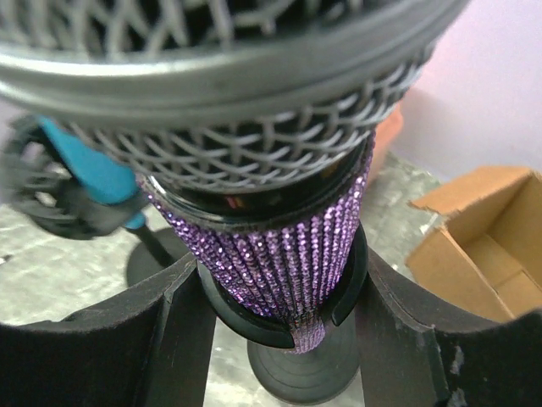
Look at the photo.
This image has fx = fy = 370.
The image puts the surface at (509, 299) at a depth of 16 inches.
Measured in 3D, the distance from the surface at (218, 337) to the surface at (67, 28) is 17 inches.
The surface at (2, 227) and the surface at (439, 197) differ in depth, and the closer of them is the surface at (439, 197).
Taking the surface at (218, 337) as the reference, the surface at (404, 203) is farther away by 3 inches.
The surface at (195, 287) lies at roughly 4 inches from the camera.
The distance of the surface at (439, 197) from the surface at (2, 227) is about 23 inches.
